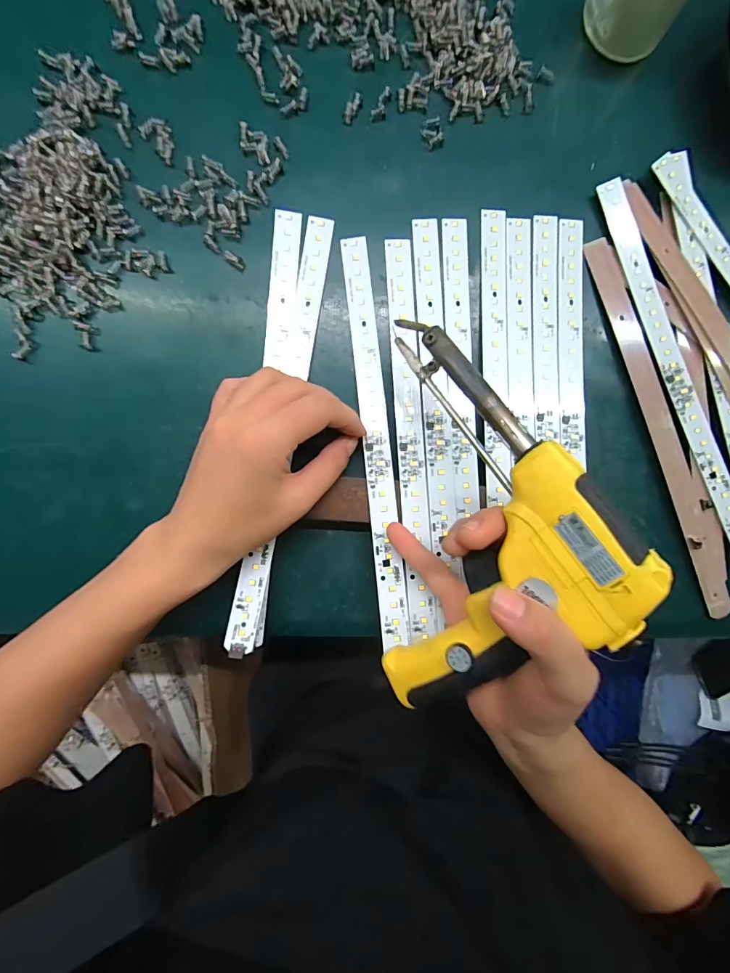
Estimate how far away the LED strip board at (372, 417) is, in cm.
27.3
